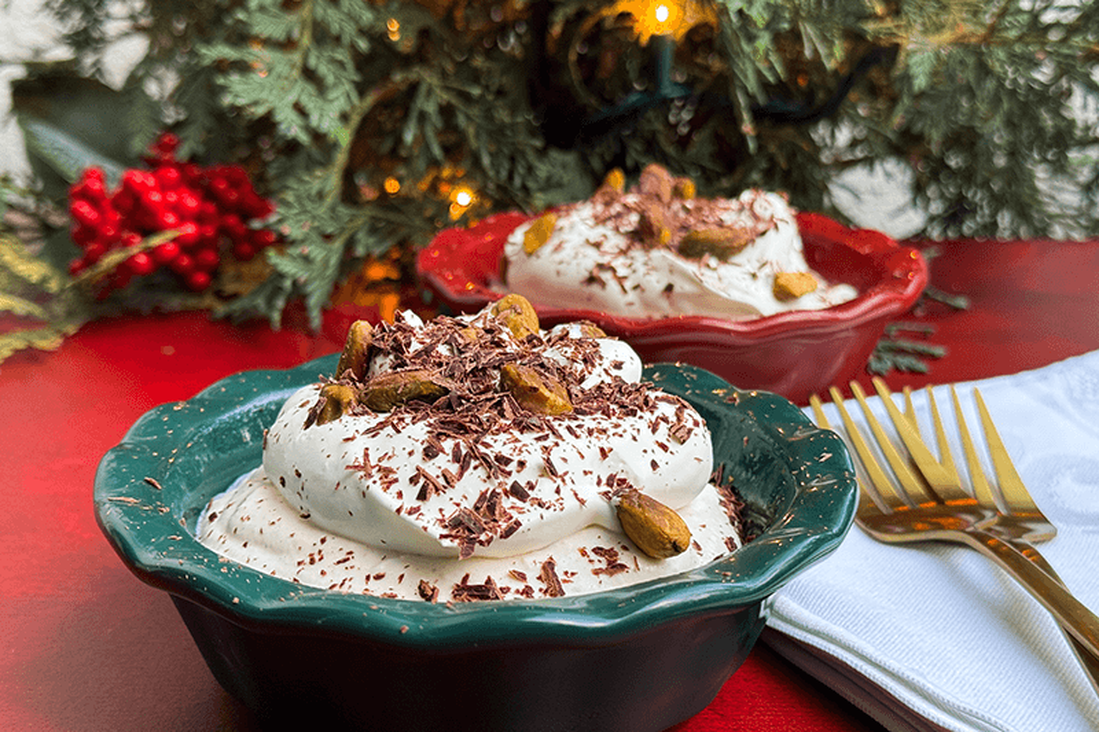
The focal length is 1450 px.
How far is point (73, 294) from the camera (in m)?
0.55
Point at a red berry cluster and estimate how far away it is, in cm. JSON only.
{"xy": [168, 209], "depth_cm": 54.9}
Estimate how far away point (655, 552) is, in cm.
29.9
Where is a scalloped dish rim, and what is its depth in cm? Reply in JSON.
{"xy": [419, 624], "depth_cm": 25.9}
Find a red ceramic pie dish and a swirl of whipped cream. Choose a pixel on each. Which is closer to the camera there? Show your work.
Red ceramic pie dish: at (721, 341), depth ≈ 42.9 cm
Swirl of whipped cream: at (486, 449), depth ≈ 30.5 cm
Depths: 30.5 < 42.9
Closer: swirl of whipped cream
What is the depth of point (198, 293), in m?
0.58
